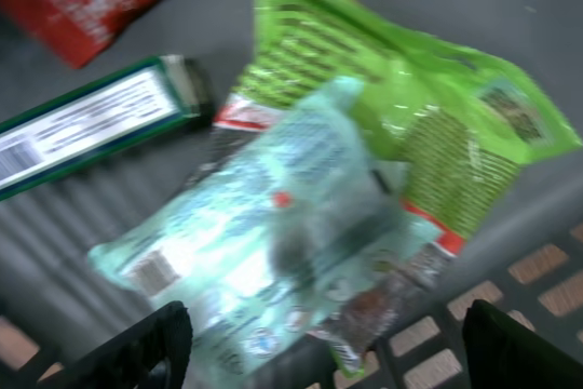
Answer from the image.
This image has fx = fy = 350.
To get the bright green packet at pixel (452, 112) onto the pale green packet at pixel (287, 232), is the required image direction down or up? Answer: down
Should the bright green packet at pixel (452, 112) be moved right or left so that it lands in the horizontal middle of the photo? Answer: left
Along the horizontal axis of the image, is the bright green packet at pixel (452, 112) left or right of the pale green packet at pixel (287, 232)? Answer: right
